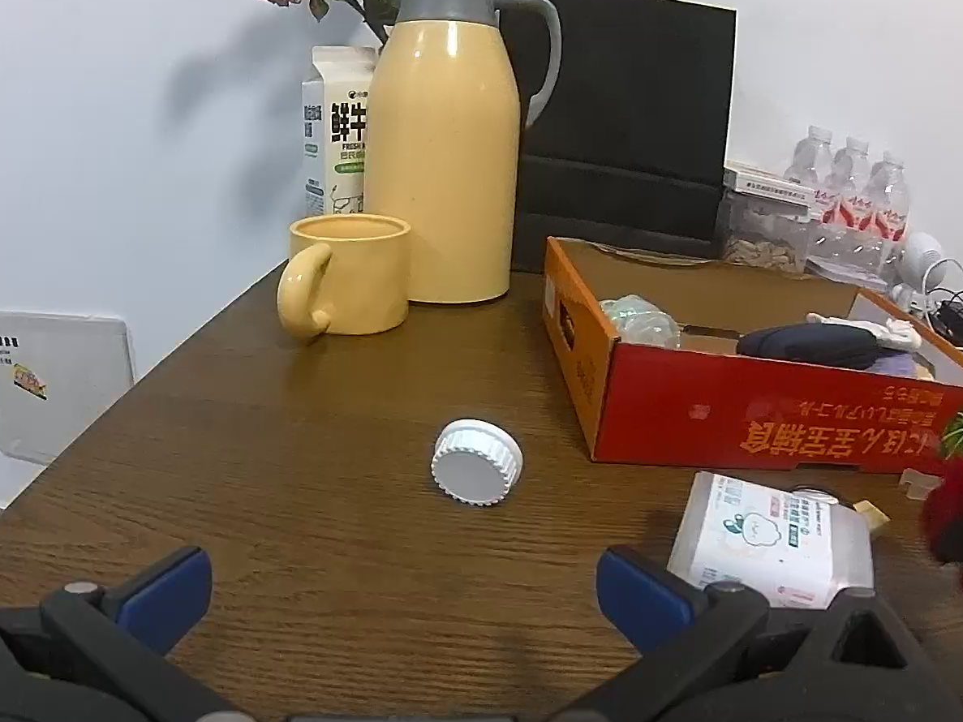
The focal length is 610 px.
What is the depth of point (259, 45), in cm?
68.1
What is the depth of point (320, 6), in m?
0.503
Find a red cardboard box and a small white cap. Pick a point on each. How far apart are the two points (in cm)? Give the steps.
Red cardboard box: at (699, 403), depth ≈ 28.9 cm
Small white cap: at (474, 458), depth ≈ 26.4 cm
Gap in the image plane ≈ 12.5 cm
Depth gap = 28.9 - 26.4 = 2.5 cm
Straight-line distance = √(gap in the image plane² + depth gap²) = √(12.5² + 2.5²) = 12.7 cm
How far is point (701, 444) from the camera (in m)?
0.303
